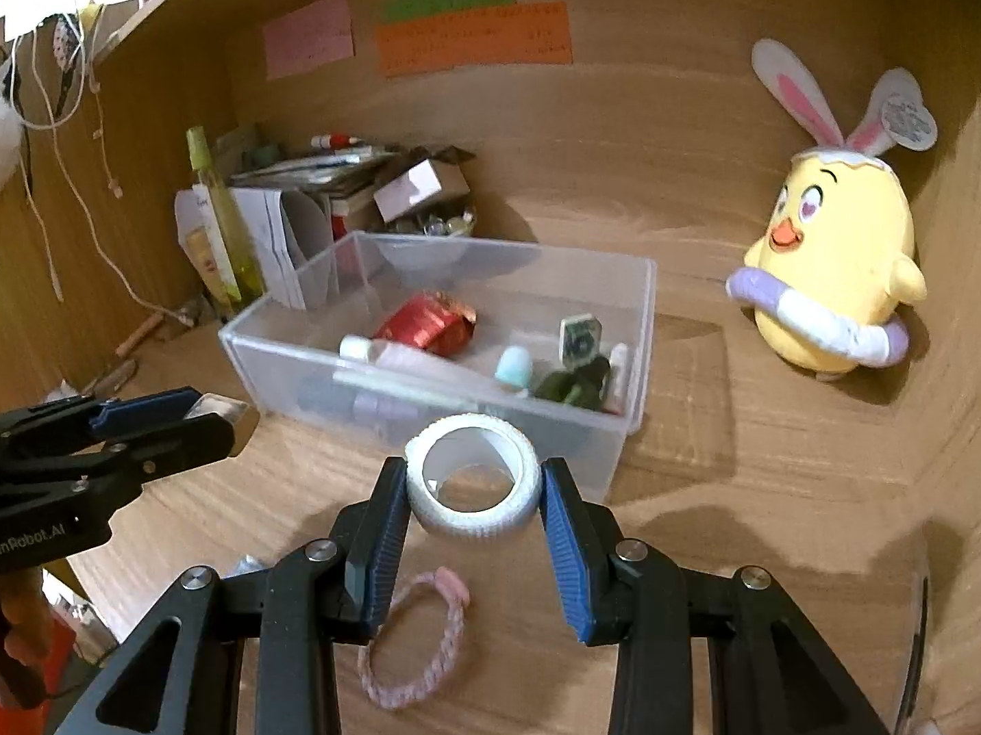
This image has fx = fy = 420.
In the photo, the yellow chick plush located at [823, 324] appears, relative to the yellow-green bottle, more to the right.
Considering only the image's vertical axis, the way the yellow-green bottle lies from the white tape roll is up.
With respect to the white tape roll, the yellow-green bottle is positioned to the left in the frame.
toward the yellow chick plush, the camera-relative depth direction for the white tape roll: farther
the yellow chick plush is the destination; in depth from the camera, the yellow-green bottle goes closer
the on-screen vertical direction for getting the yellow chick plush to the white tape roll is down
